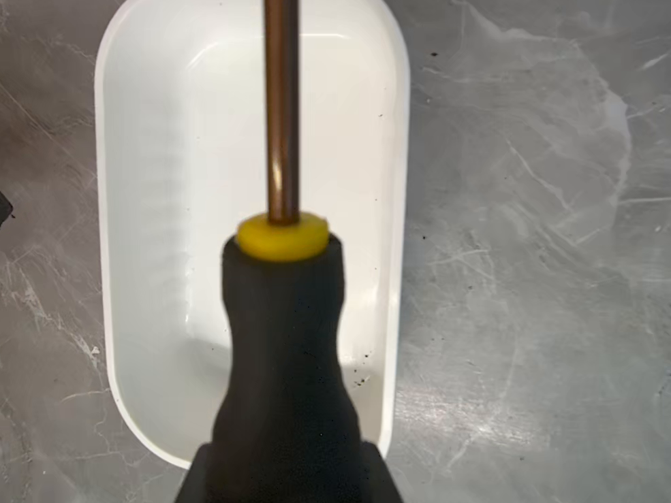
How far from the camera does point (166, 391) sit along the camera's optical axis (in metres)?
0.296

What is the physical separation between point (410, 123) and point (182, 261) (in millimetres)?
172

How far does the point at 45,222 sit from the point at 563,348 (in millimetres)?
360

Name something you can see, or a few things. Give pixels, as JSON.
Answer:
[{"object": "screwdriver", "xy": [283, 318]}]

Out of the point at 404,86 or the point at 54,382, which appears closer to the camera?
the point at 404,86

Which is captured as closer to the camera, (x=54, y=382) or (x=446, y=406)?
(x=446, y=406)

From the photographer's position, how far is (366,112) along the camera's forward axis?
0.857 feet

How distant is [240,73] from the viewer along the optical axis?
27.4 centimetres

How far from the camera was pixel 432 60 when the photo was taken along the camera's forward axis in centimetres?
24.7

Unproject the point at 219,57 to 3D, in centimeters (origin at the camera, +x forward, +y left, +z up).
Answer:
(27.4, 7.4, 11.5)

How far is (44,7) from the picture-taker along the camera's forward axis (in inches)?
11.81

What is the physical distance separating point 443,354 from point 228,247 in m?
0.227

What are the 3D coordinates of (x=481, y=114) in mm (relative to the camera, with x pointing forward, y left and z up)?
(247, -78, 70)

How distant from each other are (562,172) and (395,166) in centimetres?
10.1

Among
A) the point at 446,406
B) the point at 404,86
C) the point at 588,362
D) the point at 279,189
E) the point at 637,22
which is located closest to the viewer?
the point at 279,189

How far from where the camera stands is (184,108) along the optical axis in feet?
0.934

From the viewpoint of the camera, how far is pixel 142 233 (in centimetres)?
27.6

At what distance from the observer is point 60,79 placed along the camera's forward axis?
0.308 meters
